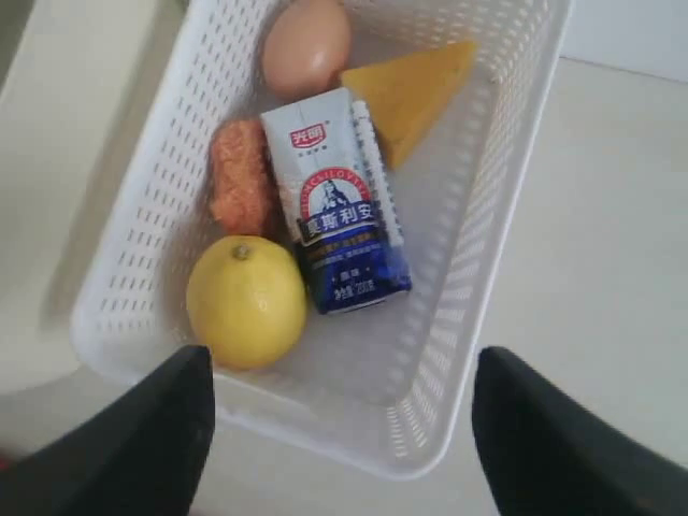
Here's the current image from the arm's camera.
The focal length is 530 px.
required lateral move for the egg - Left.
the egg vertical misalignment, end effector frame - Up: 0.069 m.
